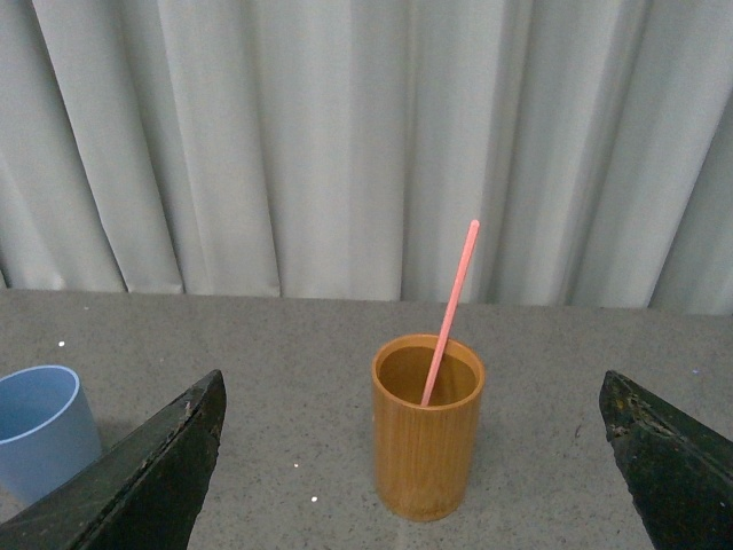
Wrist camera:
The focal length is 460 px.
1. Packing a shelf left to right in the order shown in the photo, does the thin pink chopstick located at (472, 235) go in after or before the blue cup located at (49, 438)?
(a) after (b) before
a
2. Which way, right or left, would the thin pink chopstick located at (472, 235) travel in the picture if someone kicked it straight at the blue cup located at (49, 438)?
(a) right (b) left
b
